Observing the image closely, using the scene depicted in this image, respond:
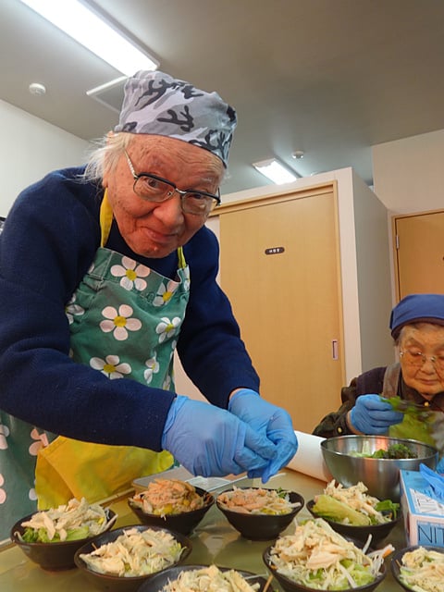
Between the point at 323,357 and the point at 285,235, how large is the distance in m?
0.90

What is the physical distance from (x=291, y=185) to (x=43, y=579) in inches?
117

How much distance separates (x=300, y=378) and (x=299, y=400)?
0.47 feet

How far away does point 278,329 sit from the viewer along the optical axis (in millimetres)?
3361

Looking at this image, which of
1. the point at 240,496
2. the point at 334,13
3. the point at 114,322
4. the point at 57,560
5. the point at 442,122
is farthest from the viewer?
the point at 442,122

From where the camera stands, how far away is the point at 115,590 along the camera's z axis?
2.19 feet

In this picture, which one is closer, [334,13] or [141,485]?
[141,485]

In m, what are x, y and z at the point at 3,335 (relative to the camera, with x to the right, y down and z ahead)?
(-0.41, 0.07, 0.88)

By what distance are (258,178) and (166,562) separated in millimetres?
4751

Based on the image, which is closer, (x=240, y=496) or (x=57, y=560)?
(x=57, y=560)

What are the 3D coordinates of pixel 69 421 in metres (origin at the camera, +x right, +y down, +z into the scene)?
(-0.27, 0.22, 0.84)

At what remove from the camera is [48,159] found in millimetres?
4012

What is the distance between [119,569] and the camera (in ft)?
2.26

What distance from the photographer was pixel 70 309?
1.11 meters

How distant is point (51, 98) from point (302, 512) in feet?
11.8

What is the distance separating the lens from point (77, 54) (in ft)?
10.2

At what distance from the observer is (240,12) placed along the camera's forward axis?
2.72 meters

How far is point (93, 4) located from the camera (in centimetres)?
267

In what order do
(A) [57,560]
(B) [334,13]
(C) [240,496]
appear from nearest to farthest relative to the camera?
(A) [57,560]
(C) [240,496]
(B) [334,13]

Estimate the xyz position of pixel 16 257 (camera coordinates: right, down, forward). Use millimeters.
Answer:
(-408, -76, 943)

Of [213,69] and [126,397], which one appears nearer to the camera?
[126,397]

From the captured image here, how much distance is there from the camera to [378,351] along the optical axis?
3.33 m

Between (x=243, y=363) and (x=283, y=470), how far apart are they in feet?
0.99
